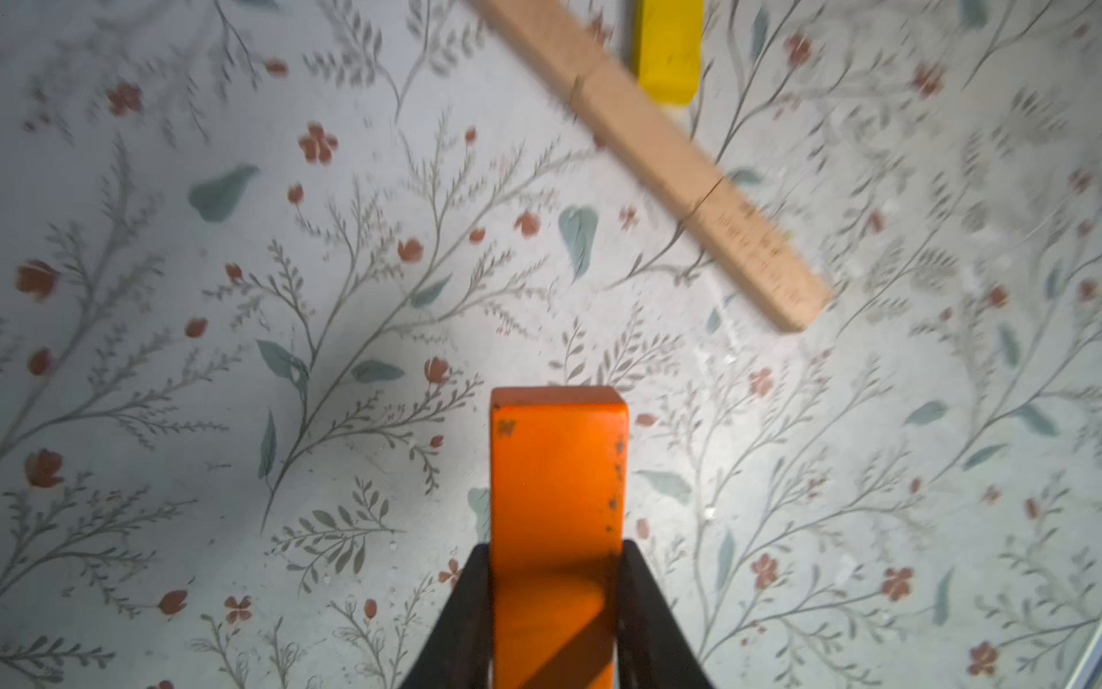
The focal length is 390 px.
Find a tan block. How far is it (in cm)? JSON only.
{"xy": [732, 231], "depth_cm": 17.8}
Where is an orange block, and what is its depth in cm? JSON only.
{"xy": [557, 429], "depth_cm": 6.6}
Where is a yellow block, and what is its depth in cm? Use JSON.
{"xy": [675, 65], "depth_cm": 17.6}
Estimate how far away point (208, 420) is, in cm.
16.7
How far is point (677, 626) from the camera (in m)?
0.069
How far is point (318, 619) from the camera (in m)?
0.170
